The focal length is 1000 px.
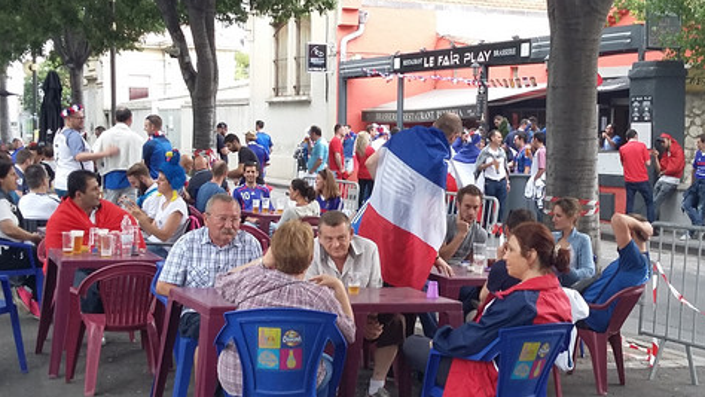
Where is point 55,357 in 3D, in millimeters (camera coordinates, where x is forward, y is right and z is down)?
(7191, -2110, 1134)

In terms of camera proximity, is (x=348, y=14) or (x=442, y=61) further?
(x=348, y=14)

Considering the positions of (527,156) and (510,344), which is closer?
(510,344)

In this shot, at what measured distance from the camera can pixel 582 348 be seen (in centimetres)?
798

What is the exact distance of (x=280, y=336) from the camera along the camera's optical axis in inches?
187

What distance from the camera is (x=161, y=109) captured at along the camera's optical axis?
46.8 metres

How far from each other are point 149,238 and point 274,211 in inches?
104

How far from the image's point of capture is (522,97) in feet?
90.0

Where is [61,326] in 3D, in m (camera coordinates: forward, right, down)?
(7.20, -2.07, 0.91)

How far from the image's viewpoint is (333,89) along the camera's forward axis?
33165 mm

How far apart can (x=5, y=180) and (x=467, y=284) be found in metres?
4.44

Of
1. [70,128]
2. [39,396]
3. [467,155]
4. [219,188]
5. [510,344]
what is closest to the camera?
[510,344]

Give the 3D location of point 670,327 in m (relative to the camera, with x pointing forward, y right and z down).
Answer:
(7.93, 2.56, 1.04)

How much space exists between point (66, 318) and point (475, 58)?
18.6 m

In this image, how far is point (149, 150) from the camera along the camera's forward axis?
12676 millimetres

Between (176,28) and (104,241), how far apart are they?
9.36 m

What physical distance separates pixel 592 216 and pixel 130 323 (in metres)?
3.62

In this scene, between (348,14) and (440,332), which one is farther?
(348,14)

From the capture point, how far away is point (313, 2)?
18846 mm

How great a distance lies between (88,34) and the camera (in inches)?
884

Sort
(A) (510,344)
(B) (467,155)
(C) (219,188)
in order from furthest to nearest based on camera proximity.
(B) (467,155)
(C) (219,188)
(A) (510,344)

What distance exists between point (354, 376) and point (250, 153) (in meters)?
7.15

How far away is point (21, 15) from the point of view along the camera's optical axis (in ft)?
76.3
